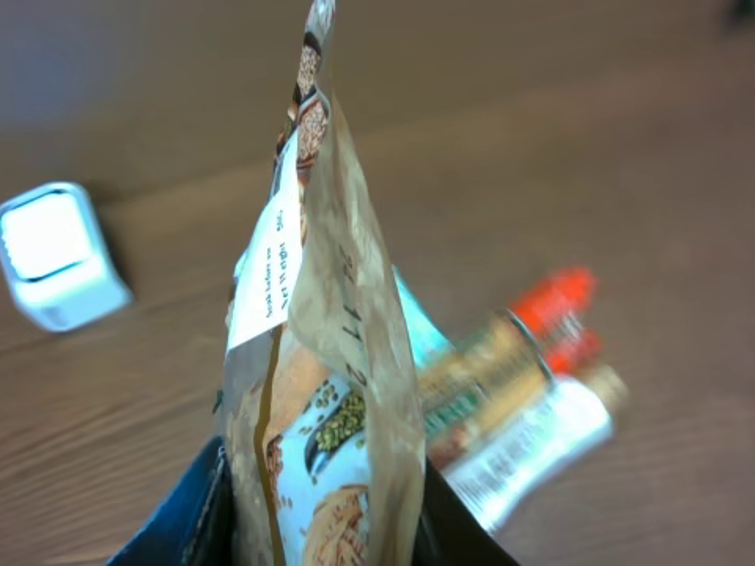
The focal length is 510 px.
The white barcode scanner width?
=> 98 mm
Roughly how long would you say the white barcode scanner is?
=> 140 mm
Quick one: depth of the white barcode scanner?
=> 484 mm
